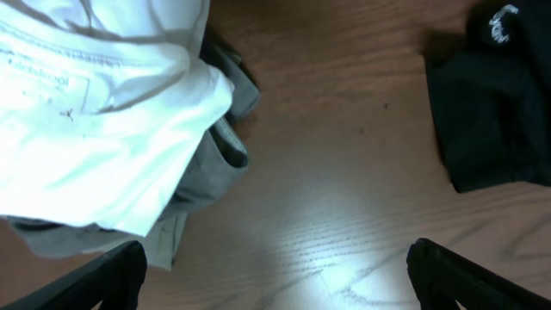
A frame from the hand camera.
Does the black fabric at x=488, y=83 lie closer than 60 centimetres to the tips of the claw? (Y/N)
Y

What lateral and vertical jog brings the TCP onto the line toward the small white logo at x=502, y=12?
Right by 22 centimetres; up by 8 centimetres

The gripper needs to line up with the white garment at x=114, y=102; what side-to-side move does that take?
Left by 11 centimetres

Ignoring left-right and up-down, how far ahead of the fingers along the gripper's axis is the white garment at x=114, y=102?
About 12 centimetres

If the gripper moves 30 centimetres in the direction it points, is it still short of the small white logo at x=502, y=12, or not? (Y/N)
N

In the wrist cam, what up/down offset separates the end effector's pointing axis from the white garment at x=114, y=102?
Up by 2 centimetres

